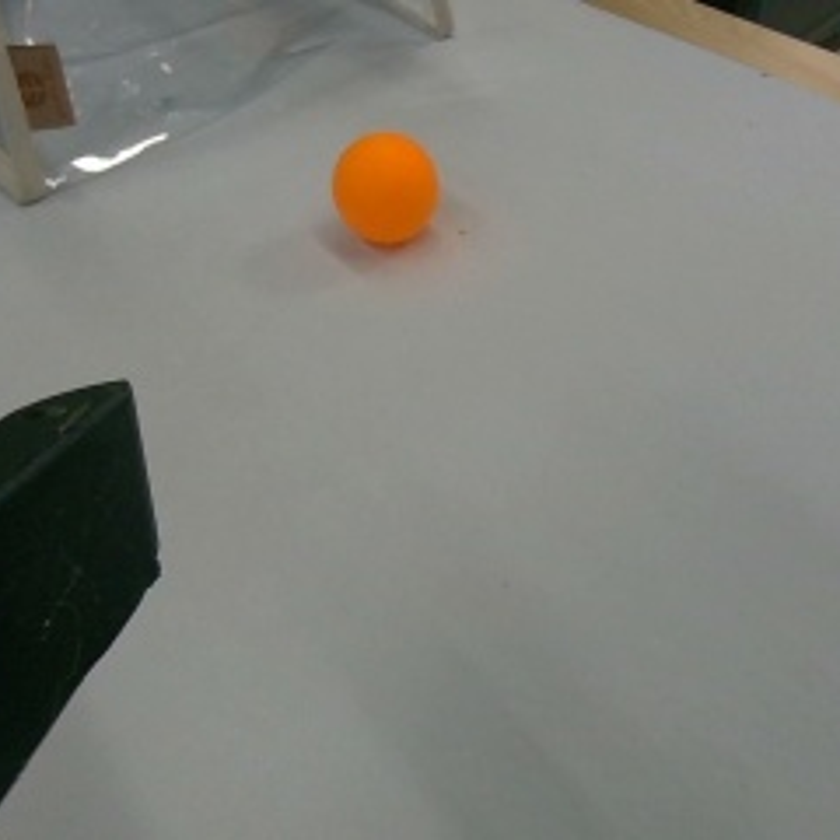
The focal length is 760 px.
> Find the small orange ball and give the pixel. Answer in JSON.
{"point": [386, 187]}
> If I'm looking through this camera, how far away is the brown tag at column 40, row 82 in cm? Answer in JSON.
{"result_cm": 29.4}
